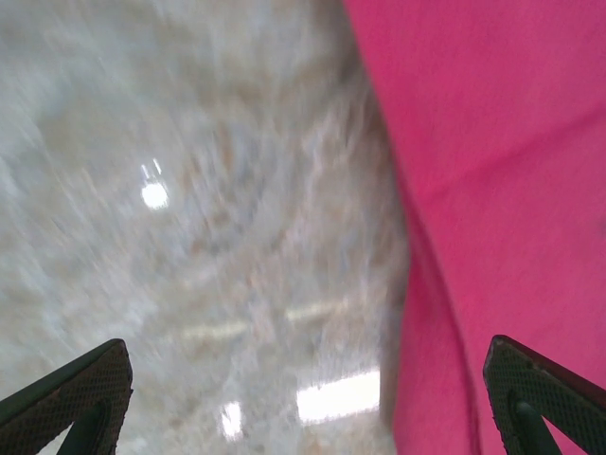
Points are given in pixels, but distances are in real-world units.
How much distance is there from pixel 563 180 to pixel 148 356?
0.220 meters

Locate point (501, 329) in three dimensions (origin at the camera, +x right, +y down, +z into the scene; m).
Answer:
(0.100, 0.049, 0.184)

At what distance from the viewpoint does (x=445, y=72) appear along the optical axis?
161 millimetres

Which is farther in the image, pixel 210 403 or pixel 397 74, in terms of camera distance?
pixel 210 403

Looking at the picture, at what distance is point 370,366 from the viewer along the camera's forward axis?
7.62 inches

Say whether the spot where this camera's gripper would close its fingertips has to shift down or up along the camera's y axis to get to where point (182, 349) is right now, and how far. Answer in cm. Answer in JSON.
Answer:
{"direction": "down", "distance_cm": 2.6}

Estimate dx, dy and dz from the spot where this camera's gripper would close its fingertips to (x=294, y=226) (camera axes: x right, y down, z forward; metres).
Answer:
(-0.005, -0.035, 0.084)

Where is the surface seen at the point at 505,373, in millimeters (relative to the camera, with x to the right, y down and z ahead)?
(47, 33, 86)

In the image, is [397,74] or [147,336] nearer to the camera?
[397,74]

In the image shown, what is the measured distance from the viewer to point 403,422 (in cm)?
19.2

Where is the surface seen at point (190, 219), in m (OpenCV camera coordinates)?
(-0.052, -0.005, 0.175)

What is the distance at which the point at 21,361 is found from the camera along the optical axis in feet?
0.580

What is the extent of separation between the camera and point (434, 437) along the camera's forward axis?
0.190 meters

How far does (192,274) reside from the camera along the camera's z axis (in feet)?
0.585

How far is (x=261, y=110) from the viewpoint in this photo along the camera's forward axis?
0.559 ft

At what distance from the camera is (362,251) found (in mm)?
184

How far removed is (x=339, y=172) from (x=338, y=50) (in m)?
0.056

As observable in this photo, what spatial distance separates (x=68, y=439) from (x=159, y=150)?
0.121 meters

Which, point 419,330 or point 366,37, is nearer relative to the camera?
point 366,37

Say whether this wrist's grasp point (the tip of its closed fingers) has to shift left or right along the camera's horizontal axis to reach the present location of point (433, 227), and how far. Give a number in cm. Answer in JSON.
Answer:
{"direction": "right", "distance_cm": 5.9}

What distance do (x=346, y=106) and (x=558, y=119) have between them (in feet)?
0.325

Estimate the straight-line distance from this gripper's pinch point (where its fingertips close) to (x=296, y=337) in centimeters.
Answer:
9.5

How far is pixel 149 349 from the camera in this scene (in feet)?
0.596

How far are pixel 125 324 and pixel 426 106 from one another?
0.174 m

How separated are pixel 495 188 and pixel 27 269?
0.222m
